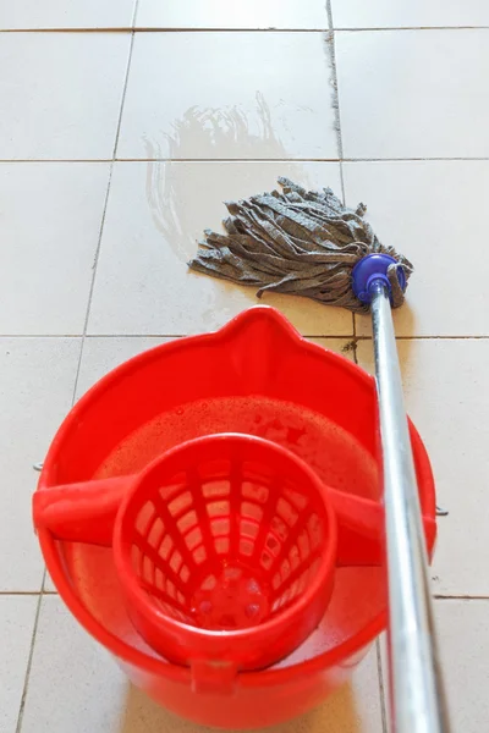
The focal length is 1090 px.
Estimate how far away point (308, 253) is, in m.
1.07
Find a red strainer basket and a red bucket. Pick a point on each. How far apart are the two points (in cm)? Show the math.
Red strainer basket: at (213, 549), depth ≈ 84.7 cm
Red bucket: at (265, 409), depth ≈ 88.5 cm
Gap across the image ≈ 11.5 cm
Depth gap = 88.5 − 84.7 = 3.8 cm
Straight-line distance = √(gap across the image² + depth gap²) = √(11.5² + 3.8²) = 12.1 cm
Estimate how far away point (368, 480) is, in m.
0.83
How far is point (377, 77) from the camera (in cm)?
129.1
